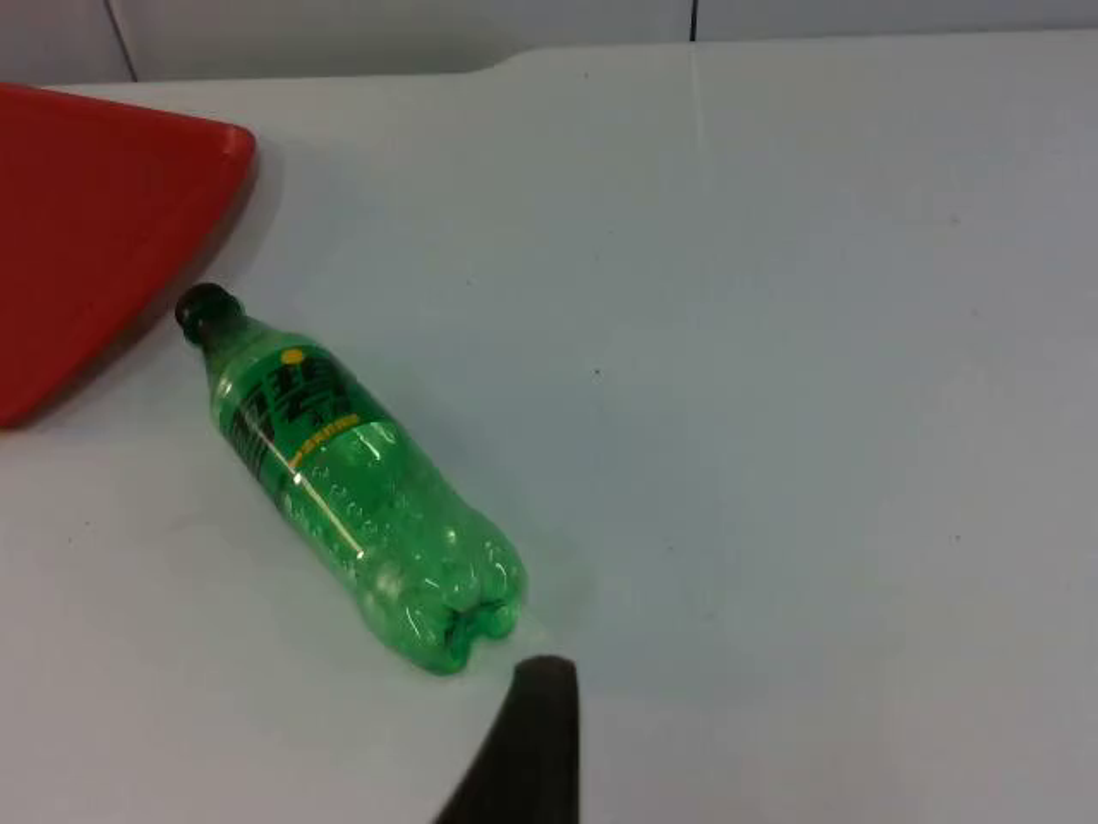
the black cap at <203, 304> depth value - 520 mm
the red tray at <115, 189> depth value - 635 mm
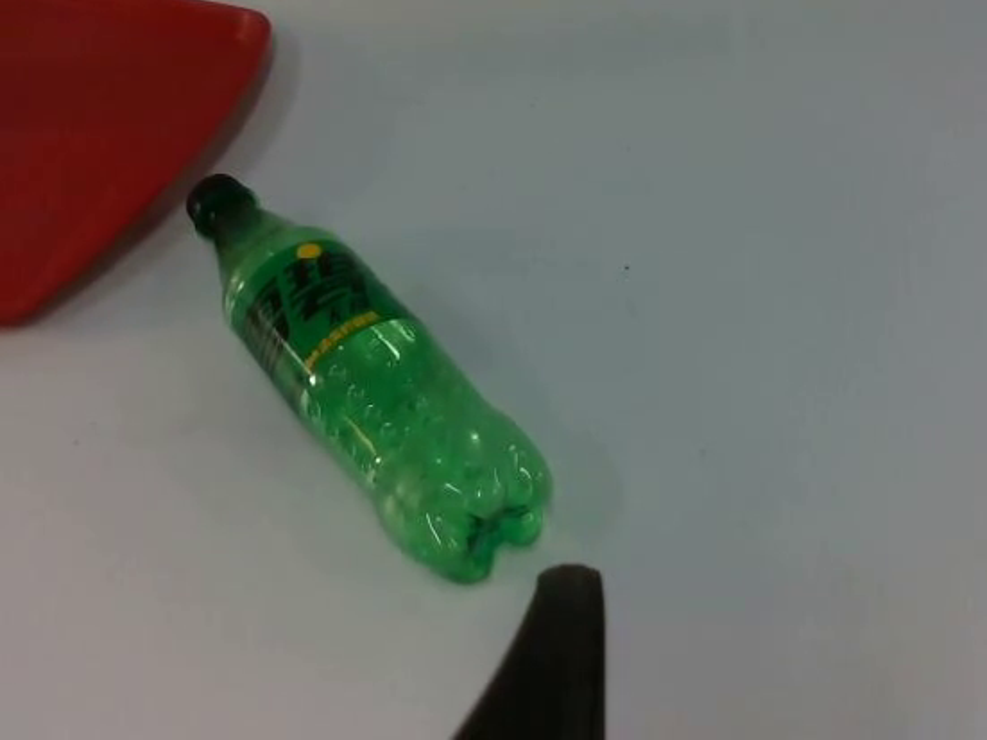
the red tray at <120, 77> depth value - 634 mm
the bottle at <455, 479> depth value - 408 mm
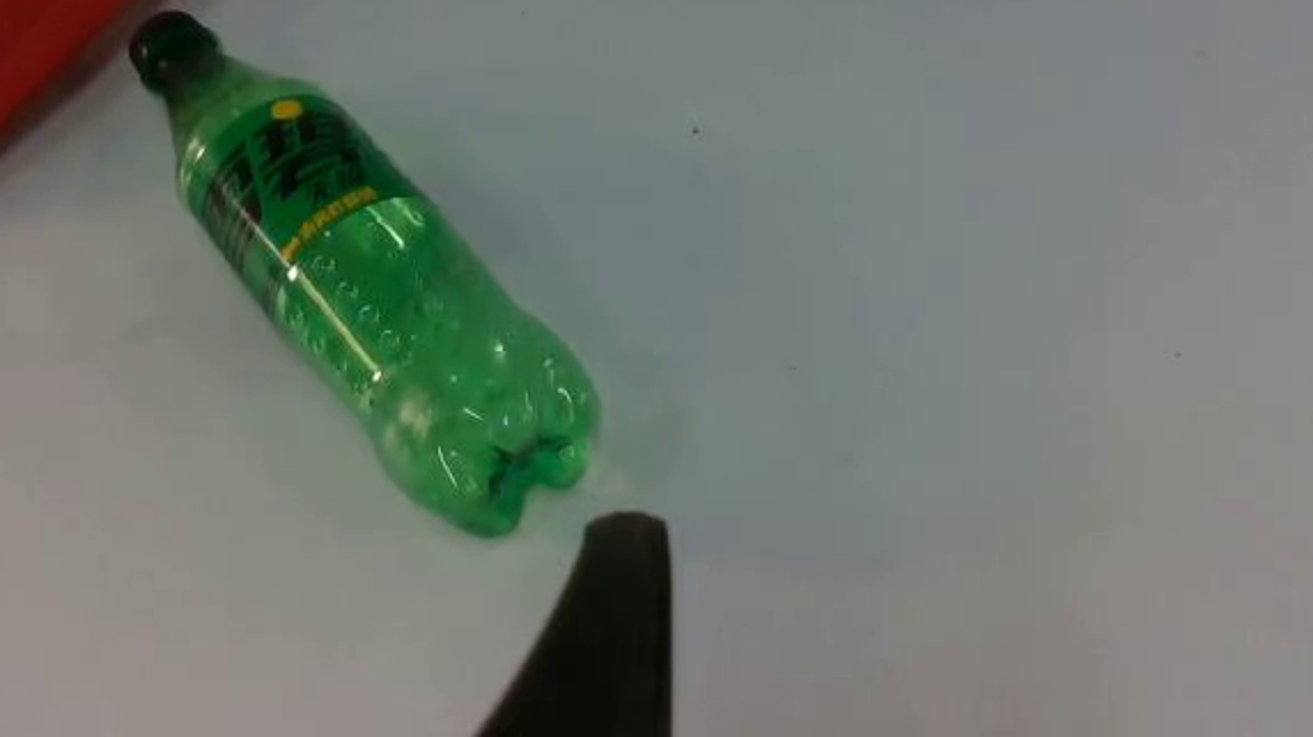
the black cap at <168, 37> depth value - 520 mm
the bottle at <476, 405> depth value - 407 mm
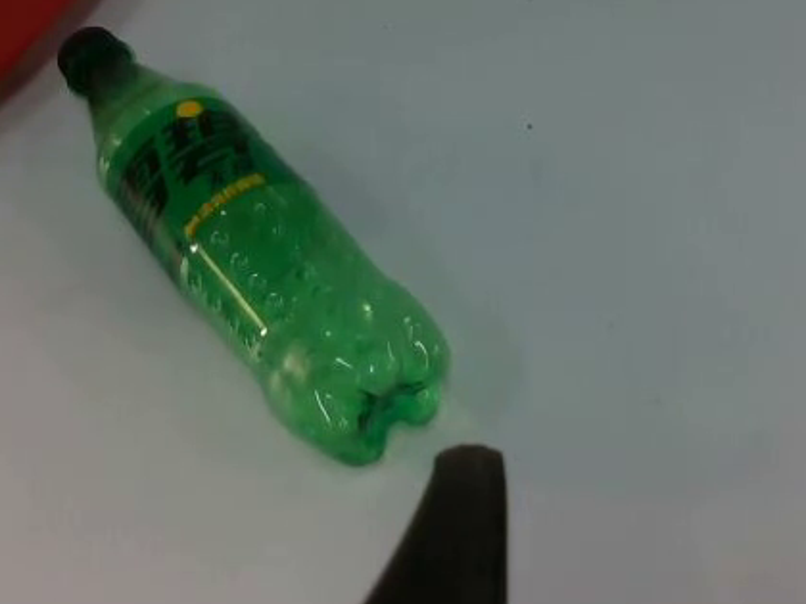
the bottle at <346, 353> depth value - 408 mm
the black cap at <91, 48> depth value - 521 mm
